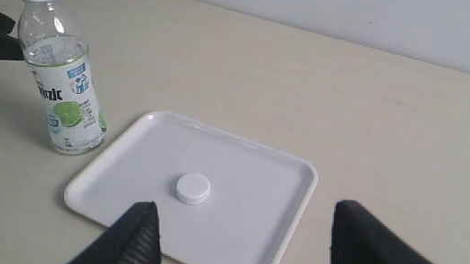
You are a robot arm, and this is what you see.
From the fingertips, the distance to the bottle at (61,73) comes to 42.5 cm.
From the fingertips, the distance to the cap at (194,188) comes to 41.6 cm.
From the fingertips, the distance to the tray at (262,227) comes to 40.0 cm.
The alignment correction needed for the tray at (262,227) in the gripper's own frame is 2.4 cm right and 22.8 cm down.
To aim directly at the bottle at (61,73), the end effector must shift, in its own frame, down.
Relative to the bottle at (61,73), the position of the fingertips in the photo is lower.
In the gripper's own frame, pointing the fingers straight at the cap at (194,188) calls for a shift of 5.5 cm left and 19.7 cm down.
